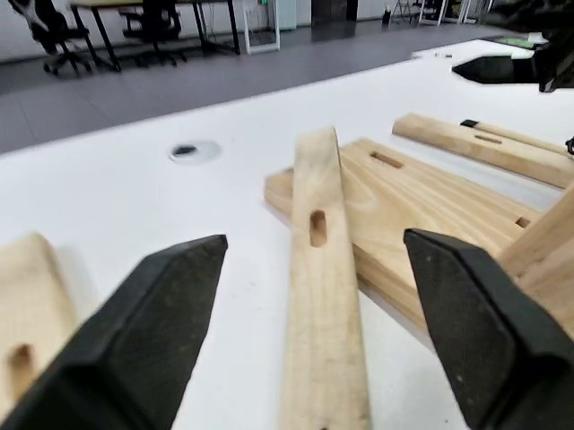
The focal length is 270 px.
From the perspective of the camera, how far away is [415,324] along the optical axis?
0.18m

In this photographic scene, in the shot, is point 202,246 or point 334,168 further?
point 334,168

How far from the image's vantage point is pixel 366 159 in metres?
0.29

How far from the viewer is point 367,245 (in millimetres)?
194

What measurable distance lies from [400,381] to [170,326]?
0.15 m

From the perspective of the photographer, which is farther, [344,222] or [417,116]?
[417,116]

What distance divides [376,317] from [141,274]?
162 millimetres

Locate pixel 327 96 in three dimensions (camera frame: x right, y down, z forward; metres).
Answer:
(0.064, -0.253, 0.524)

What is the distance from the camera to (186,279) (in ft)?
0.24

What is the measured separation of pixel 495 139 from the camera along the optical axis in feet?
1.10

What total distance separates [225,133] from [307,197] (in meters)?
0.25

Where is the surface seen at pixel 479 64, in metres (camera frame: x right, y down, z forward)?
(0.177, -0.156, 0.259)

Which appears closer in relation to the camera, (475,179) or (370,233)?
(370,233)

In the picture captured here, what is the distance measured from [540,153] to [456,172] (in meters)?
0.10

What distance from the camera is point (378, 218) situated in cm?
21.6

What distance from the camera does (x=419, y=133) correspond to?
37.3cm

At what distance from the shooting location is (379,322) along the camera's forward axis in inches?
7.29
